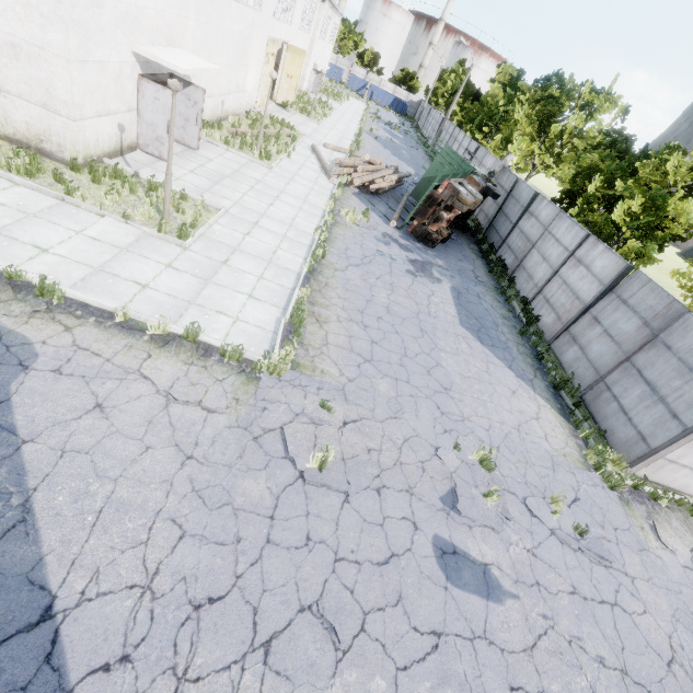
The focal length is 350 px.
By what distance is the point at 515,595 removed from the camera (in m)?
5.73

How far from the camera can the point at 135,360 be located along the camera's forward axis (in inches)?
244

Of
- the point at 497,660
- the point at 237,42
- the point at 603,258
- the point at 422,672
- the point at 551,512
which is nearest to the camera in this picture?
the point at 422,672

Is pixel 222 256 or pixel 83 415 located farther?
pixel 222 256

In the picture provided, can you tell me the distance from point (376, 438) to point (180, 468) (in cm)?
354

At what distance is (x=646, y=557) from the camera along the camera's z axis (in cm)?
746

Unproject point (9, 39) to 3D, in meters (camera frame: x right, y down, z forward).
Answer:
(-7.88, -7.16, 8.18)

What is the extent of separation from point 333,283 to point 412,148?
3654cm

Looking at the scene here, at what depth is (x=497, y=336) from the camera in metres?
12.5

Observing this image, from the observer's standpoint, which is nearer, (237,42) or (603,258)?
(603,258)

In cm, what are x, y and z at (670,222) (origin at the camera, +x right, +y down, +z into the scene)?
(1258, -481, 1353)

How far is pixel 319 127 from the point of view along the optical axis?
2781cm

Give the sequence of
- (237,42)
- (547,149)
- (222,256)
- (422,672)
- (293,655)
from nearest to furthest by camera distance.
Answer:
(293,655) < (422,672) < (222,256) < (237,42) < (547,149)

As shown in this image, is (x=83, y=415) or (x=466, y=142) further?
(x=466, y=142)

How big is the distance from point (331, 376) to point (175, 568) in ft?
14.5

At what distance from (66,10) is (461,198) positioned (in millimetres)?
13304

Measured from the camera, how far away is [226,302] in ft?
27.0

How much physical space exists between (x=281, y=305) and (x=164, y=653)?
6.76 meters

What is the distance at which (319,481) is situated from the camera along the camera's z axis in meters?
5.78

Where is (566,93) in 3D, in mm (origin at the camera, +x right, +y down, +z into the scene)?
(15682, -18048, 24824)

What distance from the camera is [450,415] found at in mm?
8381

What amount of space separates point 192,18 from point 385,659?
18.8 m

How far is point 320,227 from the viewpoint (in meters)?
12.5
